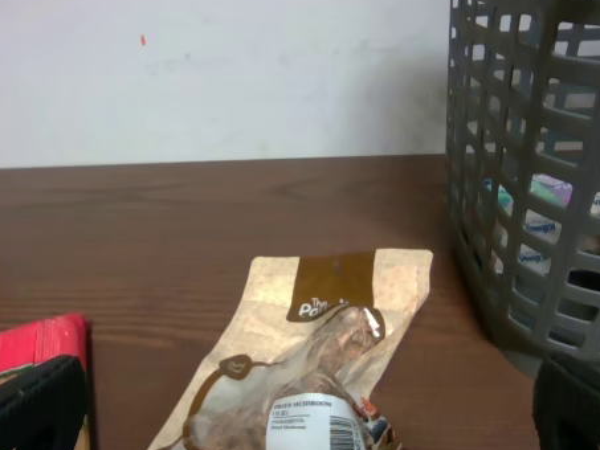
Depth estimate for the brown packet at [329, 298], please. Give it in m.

roughly 0.347 meters

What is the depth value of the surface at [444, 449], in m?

roughly 0.250 meters

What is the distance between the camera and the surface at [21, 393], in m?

roughly 0.077 meters

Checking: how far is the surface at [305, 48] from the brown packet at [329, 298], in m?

roughly 0.348 meters

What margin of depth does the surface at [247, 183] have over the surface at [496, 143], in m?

roughly 0.306 meters

